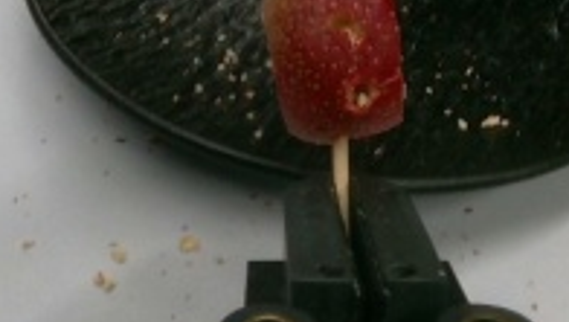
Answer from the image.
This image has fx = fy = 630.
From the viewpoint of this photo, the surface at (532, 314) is 154 mm away.
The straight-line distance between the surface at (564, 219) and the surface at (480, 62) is 55 mm.
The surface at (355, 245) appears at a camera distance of 93 mm.
